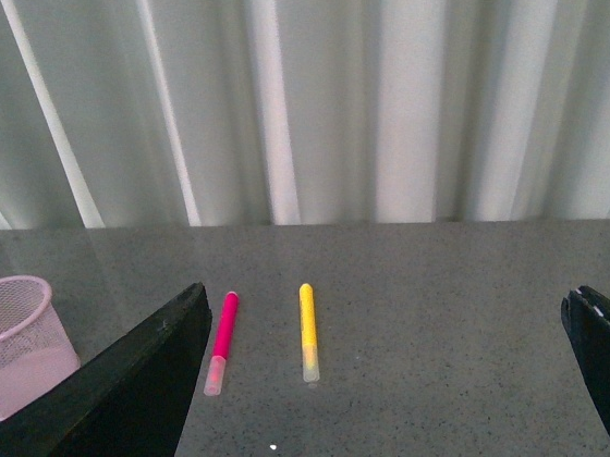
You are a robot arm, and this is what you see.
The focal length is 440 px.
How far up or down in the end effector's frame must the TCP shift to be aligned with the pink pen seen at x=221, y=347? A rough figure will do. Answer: 0.28 meters down
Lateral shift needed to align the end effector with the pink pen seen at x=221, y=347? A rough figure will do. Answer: 0.13 meters to the left
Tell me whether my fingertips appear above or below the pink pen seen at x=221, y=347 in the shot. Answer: above
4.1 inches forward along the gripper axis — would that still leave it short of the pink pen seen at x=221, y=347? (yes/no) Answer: yes
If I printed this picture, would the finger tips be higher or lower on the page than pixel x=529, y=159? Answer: lower
